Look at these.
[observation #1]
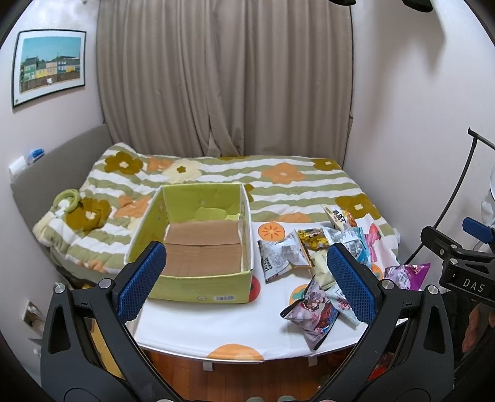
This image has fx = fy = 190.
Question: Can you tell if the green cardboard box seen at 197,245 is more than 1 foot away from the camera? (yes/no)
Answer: yes

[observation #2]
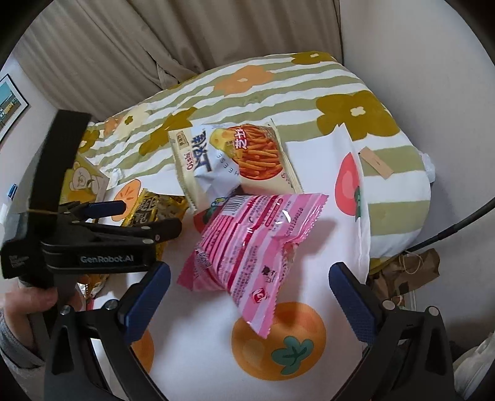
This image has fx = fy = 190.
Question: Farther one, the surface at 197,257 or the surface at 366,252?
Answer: the surface at 197,257

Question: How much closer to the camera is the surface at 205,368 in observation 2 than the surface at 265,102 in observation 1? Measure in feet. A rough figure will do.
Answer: 4 feet

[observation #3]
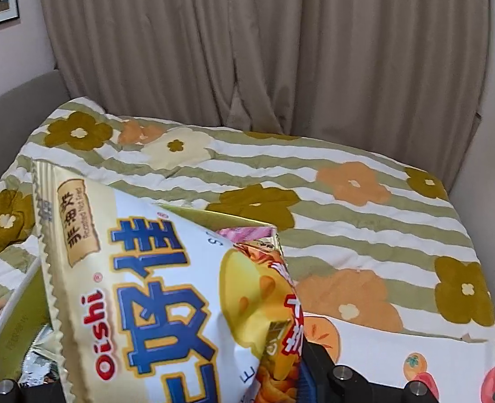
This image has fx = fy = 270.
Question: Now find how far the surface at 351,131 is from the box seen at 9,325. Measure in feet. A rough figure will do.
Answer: 5 feet

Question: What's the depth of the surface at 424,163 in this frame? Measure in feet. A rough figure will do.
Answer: 4 feet

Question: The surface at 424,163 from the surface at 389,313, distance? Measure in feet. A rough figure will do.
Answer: 3 feet

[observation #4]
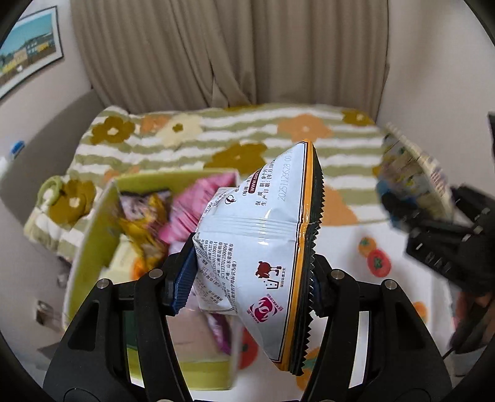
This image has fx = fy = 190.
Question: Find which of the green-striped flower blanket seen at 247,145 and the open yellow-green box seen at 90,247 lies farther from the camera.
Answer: the green-striped flower blanket

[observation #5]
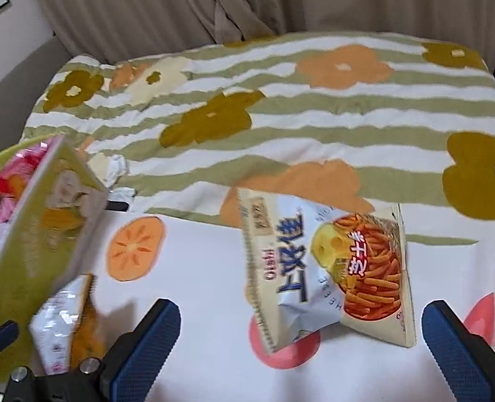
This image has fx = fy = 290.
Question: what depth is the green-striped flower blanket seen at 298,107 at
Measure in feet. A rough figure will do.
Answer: 2 feet

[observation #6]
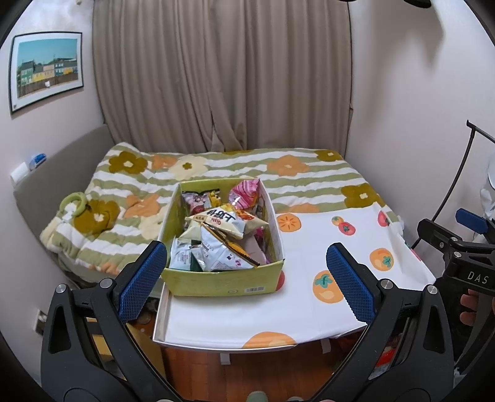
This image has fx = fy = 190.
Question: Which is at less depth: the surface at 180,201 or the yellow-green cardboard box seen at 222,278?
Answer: the yellow-green cardboard box seen at 222,278

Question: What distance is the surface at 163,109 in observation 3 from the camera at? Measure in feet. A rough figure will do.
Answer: 5 feet

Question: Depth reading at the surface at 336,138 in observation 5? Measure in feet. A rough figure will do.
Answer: 2 feet

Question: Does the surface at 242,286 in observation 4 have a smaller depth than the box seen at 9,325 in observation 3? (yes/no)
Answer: yes

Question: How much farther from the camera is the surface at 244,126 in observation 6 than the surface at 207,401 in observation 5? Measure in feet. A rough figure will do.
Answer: 4 feet

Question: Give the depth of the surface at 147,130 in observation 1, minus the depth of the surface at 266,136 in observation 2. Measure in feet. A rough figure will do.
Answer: 4 feet

